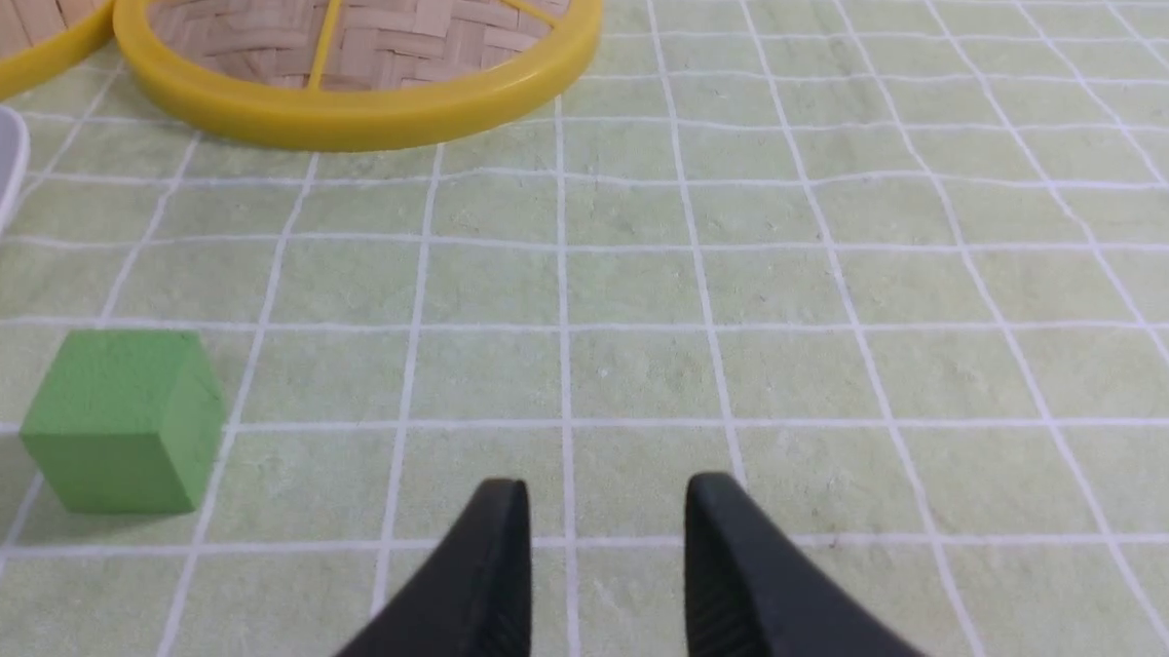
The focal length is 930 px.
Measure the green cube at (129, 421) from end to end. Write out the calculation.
True size ≈ 5.7 cm
Edges: (23, 421), (225, 421)
Size in pixels = 225 - 23 = 202 px
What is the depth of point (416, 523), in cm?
25.5
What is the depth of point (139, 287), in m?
0.327
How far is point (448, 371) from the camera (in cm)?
29.7
